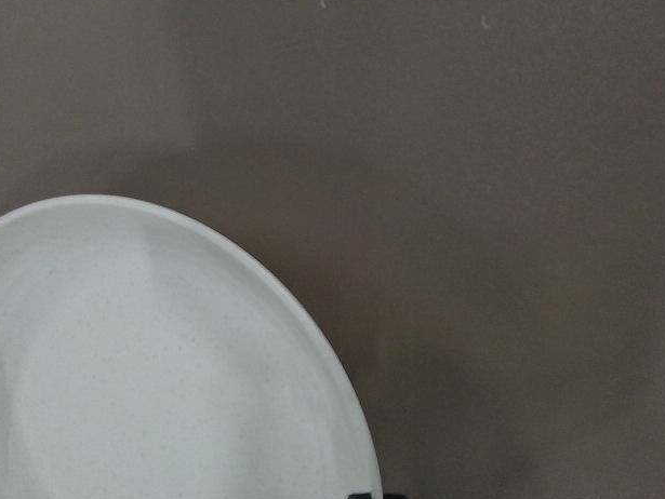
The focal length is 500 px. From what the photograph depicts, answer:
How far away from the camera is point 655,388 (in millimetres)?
162

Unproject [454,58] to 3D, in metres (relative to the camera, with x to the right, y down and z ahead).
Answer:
(0.039, -0.060, 0.158)

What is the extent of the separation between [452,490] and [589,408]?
5.9 cm

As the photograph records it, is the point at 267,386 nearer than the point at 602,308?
No

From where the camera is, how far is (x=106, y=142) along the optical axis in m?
0.197

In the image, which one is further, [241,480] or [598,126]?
[241,480]

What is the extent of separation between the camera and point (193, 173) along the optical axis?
0.623 feet

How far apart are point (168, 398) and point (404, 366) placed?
0.092m

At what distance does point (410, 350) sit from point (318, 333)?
0.036 metres

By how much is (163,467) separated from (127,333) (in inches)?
2.19

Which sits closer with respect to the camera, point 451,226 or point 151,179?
point 451,226

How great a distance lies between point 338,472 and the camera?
174mm

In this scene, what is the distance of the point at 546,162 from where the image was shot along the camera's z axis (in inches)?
6.20

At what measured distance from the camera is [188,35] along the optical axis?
179mm

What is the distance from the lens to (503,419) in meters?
0.177

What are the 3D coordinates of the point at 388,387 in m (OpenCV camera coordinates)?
(0.021, 0.051, 0.186)

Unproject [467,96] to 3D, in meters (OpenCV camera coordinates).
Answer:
(0.043, -0.049, 0.159)

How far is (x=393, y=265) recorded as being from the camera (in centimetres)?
17.6

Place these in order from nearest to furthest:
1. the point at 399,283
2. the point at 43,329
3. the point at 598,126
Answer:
the point at 598,126 → the point at 399,283 → the point at 43,329

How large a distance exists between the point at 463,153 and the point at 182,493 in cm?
16.7

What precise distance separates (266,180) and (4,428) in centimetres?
15.4

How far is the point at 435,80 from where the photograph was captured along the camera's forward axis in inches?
6.34

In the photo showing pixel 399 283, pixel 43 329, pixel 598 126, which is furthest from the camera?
pixel 43 329
